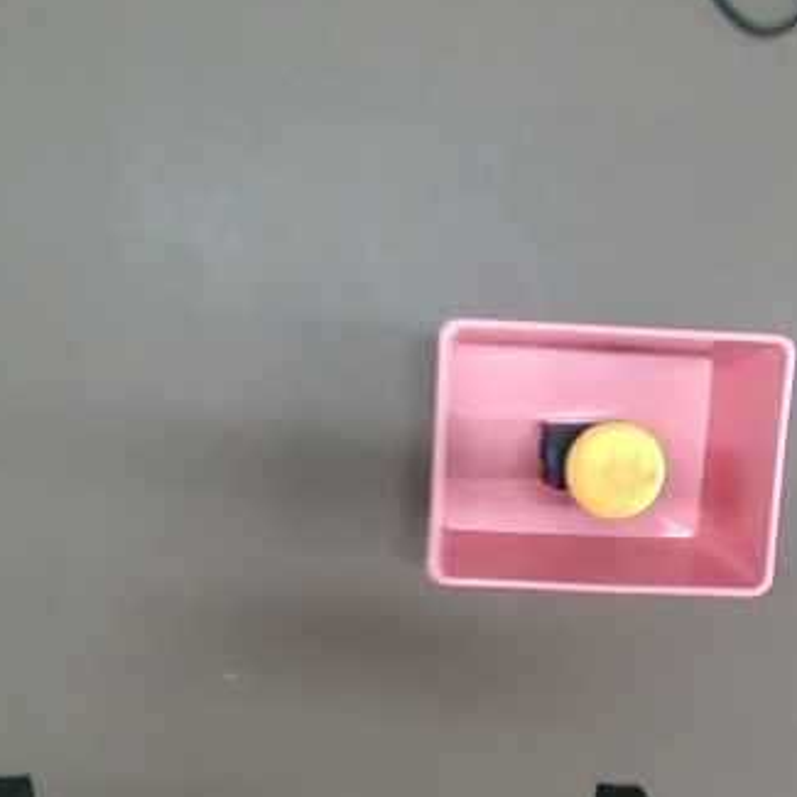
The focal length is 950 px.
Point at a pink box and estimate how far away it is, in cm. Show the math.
Position in the image: (709, 391)
Edges: (436, 450), (781, 468)
Apparent size = √((781 - 436)² + (468 - 450)²) = 345 px
Actual size ≈ 15.4 cm
Depth = focal length · actual size / apparent size = 950 · 15.4 / 345 = 42.4 cm
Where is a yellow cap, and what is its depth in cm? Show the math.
Position in the image: (616, 459)
Edges: (565, 470), (663, 470)
Apparent size = 663 - 565 = 98 px
Actual size ≈ 4.0 cm
Depth = focal length · actual size / apparent size = 950 · 4.0 / 98 = 38.8 cm
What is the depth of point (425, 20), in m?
0.43
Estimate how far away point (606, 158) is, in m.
0.44
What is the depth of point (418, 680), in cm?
47.3
